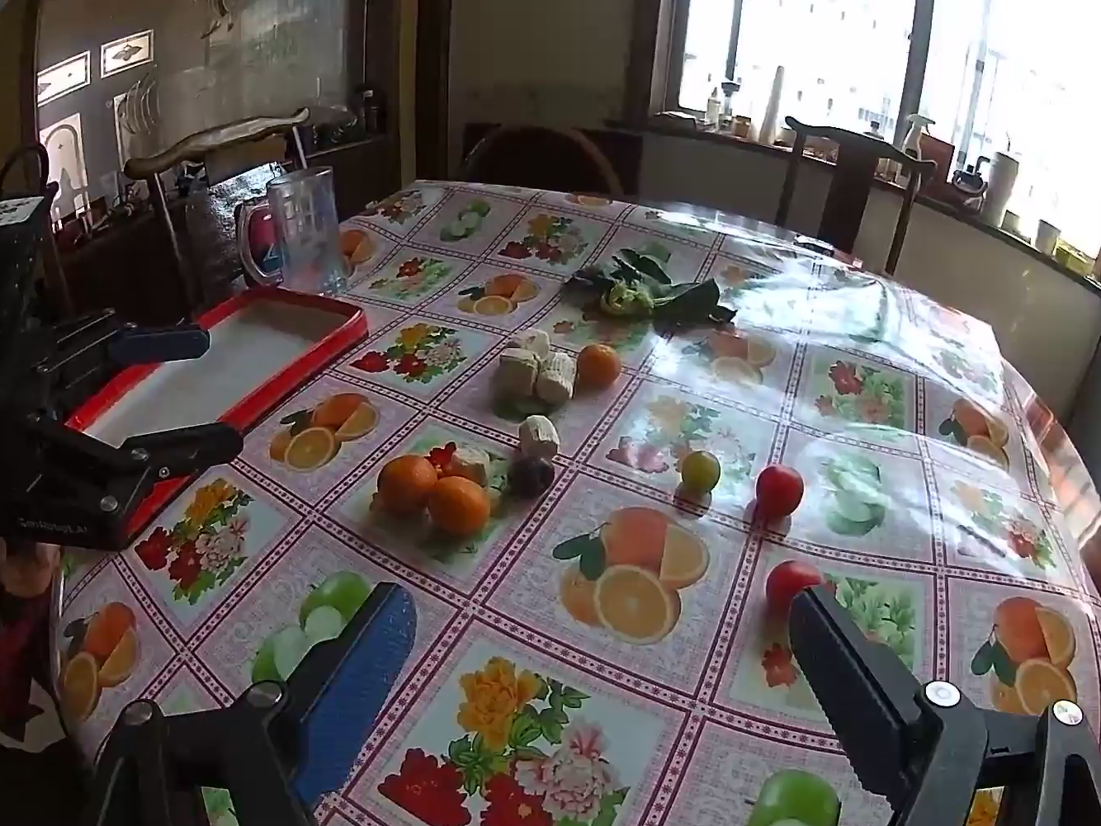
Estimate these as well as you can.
If a cursor moved straight across the picture from left to right, would it pass the orange at (460, 504) before the red tomato at (790, 574)?
A: yes
B: no

A: yes

Knock the orange at (460, 504) into the red tomato at (790, 574): which way does the red tomato at (790, 574) go on camera, right or left?
A: left
B: right

B: right

